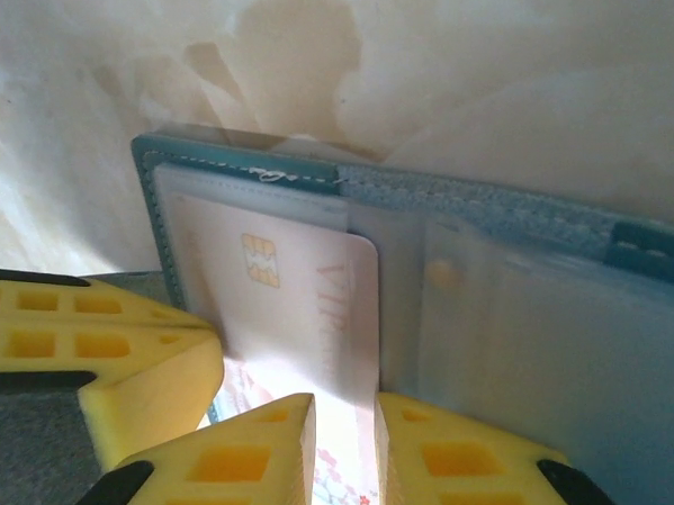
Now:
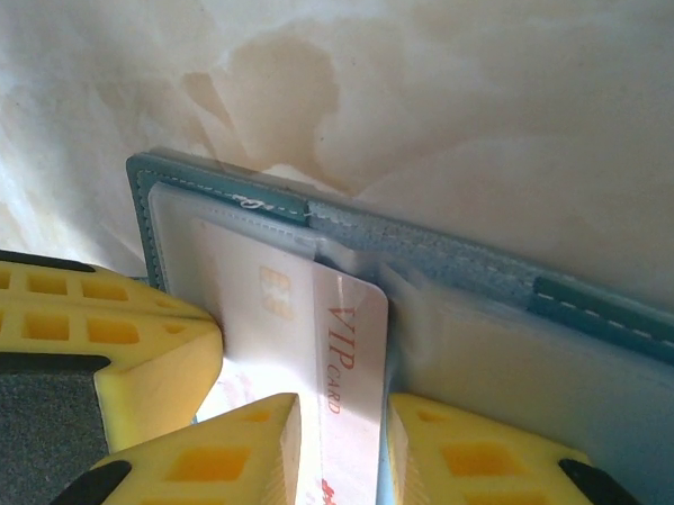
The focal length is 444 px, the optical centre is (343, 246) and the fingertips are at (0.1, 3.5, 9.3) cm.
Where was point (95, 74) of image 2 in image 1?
[89, 59]
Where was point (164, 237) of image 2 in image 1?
[173, 223]
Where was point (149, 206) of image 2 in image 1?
[157, 190]
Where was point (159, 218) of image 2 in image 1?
[167, 202]
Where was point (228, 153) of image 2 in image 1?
[240, 129]
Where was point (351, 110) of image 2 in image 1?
[375, 65]
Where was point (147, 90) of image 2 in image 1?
[147, 69]
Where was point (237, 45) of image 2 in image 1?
[245, 6]
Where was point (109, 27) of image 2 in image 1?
[103, 5]
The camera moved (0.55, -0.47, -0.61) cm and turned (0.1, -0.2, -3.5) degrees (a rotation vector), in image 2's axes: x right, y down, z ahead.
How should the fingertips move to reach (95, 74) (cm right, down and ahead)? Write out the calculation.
In image 1: (89, 59)
Lens distortion: small
Corrected for the turn = (89, 59) rotated by (-0.1, 0.2, 3.5) degrees = (103, 45)
Disparity in y = 45 - 74 = -29 px
Pixels from centre = 45 - 246 = -201 px
Depth = (focal length * move down - pixels from centre * move ahead) / disparity = (444 * (-0.47) - (-201) * (-0.61)) / (-29) = (-208.68 - 122.61) / (-29) = -331.29 / (-29) = 11.4 cm
Right of the camera ≈ -6.5 cm
Down from the camera ≈ -4.5 cm
Offset = (right, down, depth) - fingertips = (-6.5, -4.5, 11.4) - (0.1, 3.5, 9.3) = (-6.6, -8.0, 2.1) cm
Between the fingers? no
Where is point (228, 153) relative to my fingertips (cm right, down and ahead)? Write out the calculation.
In image 1: (240, 129)
Lens distortion: small
Corrected for the turn = (240, 129) rotated by (-0.1, 0.2, 3.5) degrees = (249, 124)
Disparity in y = 124 - 153 = -29 px
Pixels from centre = 124 - 246 = -122 px
Depth = (focal length * move down - pixels from centre * move ahead) / disparity = (444 * (-0.47) - (-122) * (-0.61)) / (-29) = (-208.68 - 74.42) / (-29) = -283.1 / (-29) = 9.8 cm
Right of the camera = (x - centre x) * depth / focal length = (228 - 343) * 9.8 / 444 = -2.5 cm
Down from the camera = (y - centre y) * depth / focal length = (153 - 246) * 9.8 / 444 = -2.1 cm
Offset = (right, down, depth) - fingertips = (-2.5, -2.1, 9.8) - (0.1, 3.5, 9.3) = (-2.6, -5.6, 0.5) cm
Between the fingers? no
